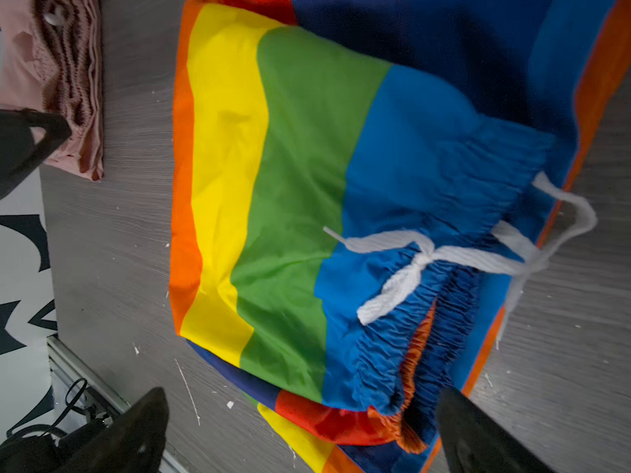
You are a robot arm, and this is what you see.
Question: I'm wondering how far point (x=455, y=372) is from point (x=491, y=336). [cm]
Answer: The distance is about 2.5 centimeters.

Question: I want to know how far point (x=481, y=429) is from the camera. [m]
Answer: That's 0.072 meters.

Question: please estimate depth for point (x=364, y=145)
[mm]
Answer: The depth is 128 millimeters.

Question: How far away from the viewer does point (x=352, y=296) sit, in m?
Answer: Roughly 0.140 meters from the viewpoint.

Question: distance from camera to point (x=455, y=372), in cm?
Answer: About 14.1 centimeters.

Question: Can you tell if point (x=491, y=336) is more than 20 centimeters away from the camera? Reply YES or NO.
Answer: NO

